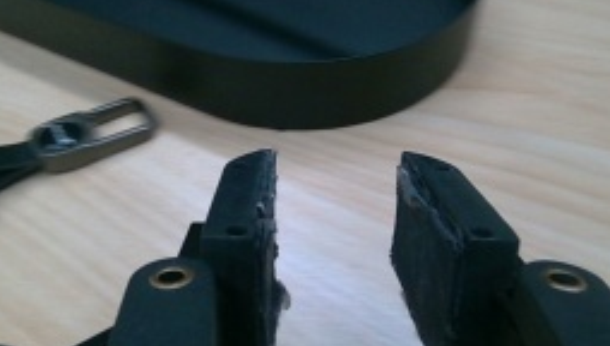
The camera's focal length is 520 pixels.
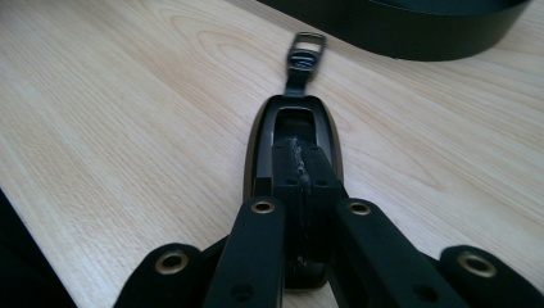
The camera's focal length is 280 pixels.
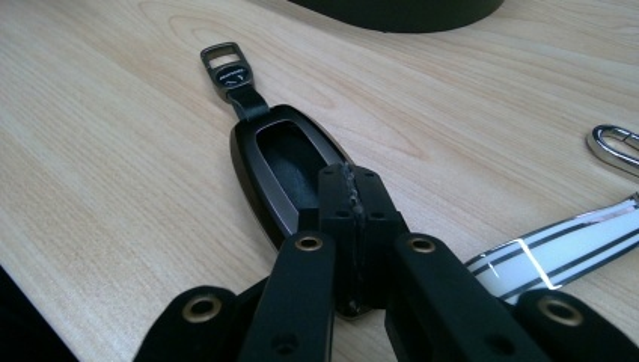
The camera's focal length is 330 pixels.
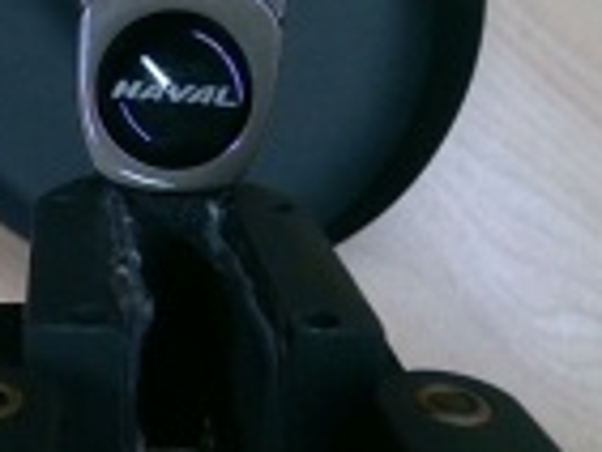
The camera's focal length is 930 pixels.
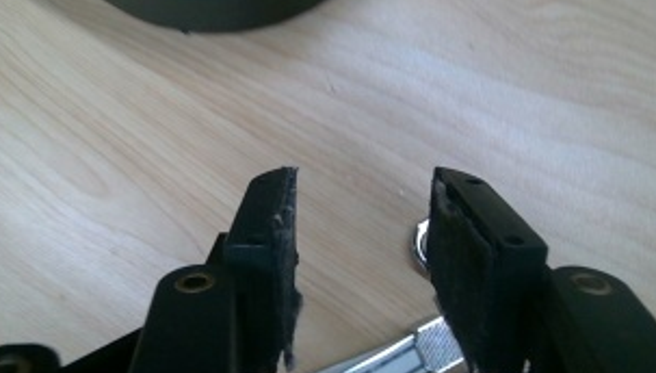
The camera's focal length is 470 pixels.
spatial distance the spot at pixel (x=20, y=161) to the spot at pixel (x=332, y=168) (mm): 117
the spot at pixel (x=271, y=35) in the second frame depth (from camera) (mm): 189
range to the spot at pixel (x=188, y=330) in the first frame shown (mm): 60
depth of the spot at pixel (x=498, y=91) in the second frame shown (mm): 159
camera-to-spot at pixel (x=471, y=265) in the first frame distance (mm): 73
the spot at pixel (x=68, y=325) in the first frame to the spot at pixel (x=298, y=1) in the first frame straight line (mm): 172
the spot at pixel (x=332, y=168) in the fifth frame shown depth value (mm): 176
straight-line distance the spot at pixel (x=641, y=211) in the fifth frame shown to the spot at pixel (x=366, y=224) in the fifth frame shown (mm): 103
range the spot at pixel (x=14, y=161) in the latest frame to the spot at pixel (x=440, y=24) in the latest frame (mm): 170
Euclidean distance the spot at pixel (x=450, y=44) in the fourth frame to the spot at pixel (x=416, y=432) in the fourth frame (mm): 204
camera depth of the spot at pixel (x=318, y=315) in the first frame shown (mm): 142
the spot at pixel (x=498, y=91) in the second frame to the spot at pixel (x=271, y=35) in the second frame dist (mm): 141
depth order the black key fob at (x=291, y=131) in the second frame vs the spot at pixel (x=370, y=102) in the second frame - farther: spot at pixel (x=370, y=102) in the second frame
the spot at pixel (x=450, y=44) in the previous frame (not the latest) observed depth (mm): 265
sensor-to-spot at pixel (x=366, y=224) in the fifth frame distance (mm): 174
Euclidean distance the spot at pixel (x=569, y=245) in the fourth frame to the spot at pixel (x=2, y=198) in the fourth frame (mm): 162
